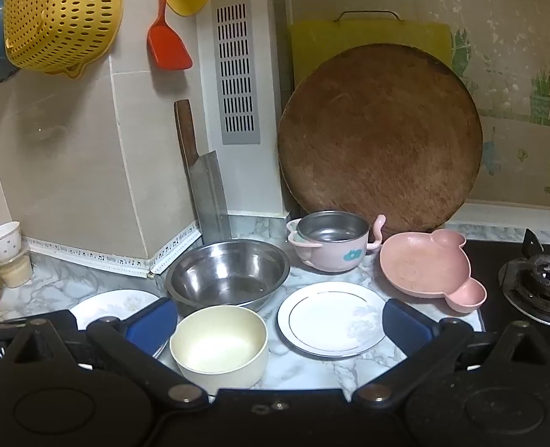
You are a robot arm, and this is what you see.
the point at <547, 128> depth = 0.521 m
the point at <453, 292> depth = 0.448 m
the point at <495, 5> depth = 0.456 m
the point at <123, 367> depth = 0.064 m
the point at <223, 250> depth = 0.571 m
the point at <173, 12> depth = 0.462 m
